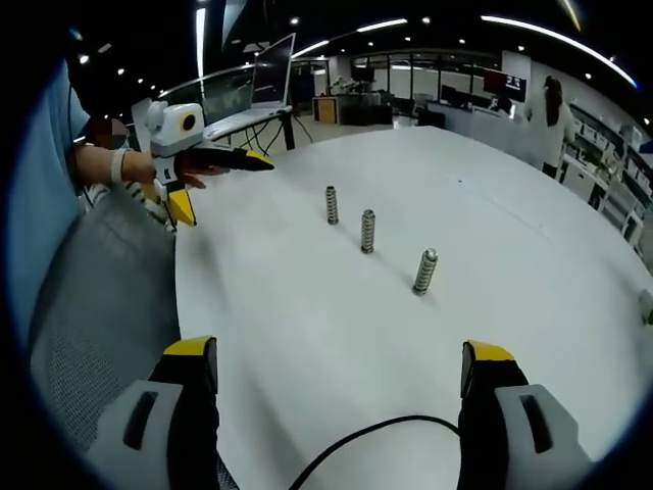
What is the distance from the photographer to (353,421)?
13.5cm

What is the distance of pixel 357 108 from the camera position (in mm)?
4127

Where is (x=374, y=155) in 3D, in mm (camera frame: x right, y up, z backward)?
(111, 263, -561)

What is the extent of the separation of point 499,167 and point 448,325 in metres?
0.64

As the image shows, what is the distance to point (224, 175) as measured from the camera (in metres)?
0.57

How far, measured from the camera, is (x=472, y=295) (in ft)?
0.70

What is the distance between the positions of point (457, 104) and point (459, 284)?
5.32 m

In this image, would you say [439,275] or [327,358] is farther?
[439,275]

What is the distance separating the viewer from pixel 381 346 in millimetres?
185

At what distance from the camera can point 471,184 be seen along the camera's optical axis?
0.42m

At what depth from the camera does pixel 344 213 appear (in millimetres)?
347

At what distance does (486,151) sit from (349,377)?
92.8 cm

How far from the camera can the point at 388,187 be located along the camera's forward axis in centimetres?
40.9

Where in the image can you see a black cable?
(392, 422)

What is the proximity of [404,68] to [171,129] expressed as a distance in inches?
242.41

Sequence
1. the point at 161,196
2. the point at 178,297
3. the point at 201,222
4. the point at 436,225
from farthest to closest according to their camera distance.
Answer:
the point at 201,222, the point at 436,225, the point at 178,297, the point at 161,196

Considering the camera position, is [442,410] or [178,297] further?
[178,297]

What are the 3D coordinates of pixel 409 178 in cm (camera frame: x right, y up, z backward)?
(16.4, 15.7, -44.0)
